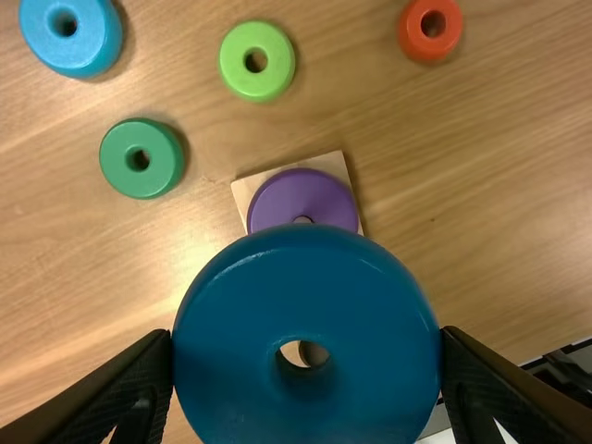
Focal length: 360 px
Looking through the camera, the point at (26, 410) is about 313 mm away.
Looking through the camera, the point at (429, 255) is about 295 mm away.
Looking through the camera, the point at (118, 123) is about 249 mm away.
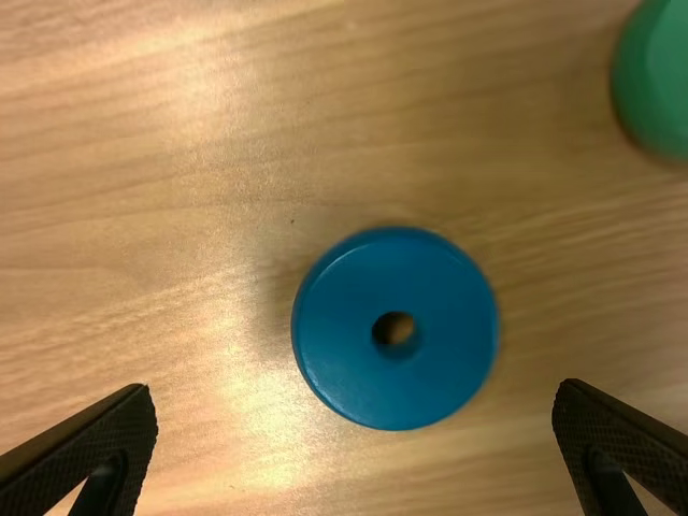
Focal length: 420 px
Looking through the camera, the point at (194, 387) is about 154 mm away.
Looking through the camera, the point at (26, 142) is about 145 mm away.
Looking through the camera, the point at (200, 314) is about 151 mm away.
